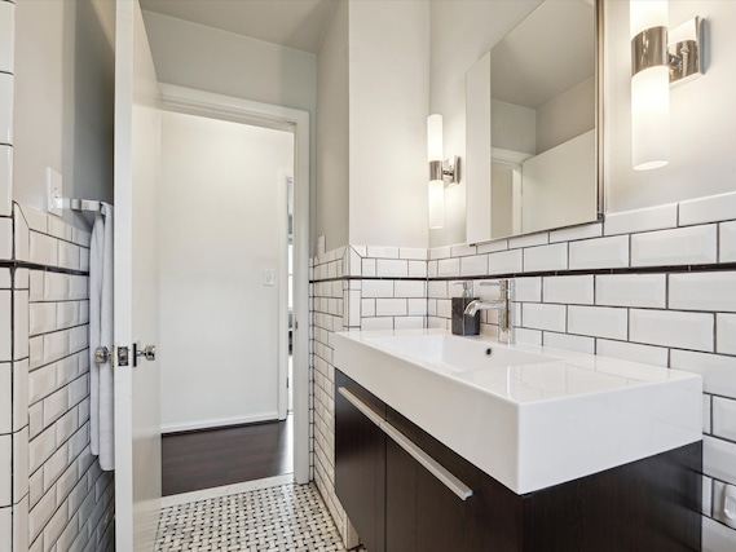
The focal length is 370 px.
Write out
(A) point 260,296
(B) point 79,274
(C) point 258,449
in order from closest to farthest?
1. (B) point 79,274
2. (C) point 258,449
3. (A) point 260,296

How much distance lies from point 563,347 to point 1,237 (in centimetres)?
133

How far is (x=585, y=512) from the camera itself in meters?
0.59

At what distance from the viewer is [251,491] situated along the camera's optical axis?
2017 mm

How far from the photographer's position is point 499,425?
0.56 m

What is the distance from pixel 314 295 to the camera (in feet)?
6.87

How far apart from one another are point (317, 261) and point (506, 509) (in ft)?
5.33

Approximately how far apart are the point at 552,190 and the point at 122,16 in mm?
1392

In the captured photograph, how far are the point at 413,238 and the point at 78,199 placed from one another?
1.24 metres

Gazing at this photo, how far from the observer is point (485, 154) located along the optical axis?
1373 millimetres

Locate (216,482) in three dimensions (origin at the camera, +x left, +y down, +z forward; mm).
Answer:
(859, 1175, 2095)

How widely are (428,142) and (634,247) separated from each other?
100cm

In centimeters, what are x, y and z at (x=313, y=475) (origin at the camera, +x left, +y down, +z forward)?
(31, 113, 210)

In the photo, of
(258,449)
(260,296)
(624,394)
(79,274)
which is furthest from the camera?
(260,296)

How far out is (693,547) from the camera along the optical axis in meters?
0.70

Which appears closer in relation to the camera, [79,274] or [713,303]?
[713,303]

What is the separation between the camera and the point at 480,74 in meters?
1.39

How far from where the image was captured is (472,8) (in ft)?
4.70

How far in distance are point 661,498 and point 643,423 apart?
16 centimetres

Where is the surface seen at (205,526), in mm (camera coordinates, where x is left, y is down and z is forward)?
(758, 1167, 1715)

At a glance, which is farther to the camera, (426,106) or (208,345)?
(208,345)

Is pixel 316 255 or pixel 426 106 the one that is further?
pixel 316 255

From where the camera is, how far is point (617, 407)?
0.60 meters
